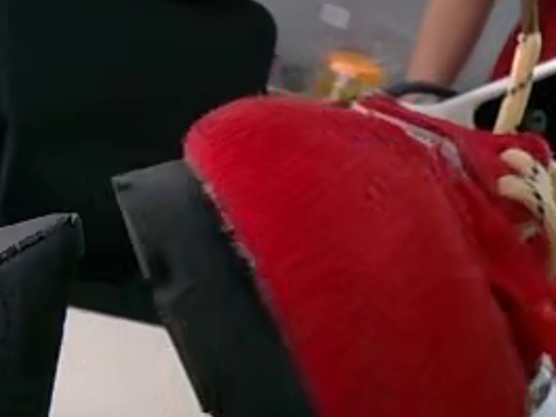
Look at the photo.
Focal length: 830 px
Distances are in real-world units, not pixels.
**Question:** Could you work out the distance between the spot at pixel column 437, row 348 and the spot at pixel column 213, row 359?
**Answer:** About 2.4 cm apart.

**Question:** What is the depth value of the spot at pixel column 348, row 165?
**Answer:** I'd estimate 9.5 cm.

**Question:** How far is the spot at pixel column 439, row 373 from me, looking through this camera?
**Answer:** Estimated at 8.9 cm.

**Question:** what's the real distance the spot at pixel column 20, row 268 to the spot at pixel column 348, row 165
**Answer:** About 3.7 cm apart.

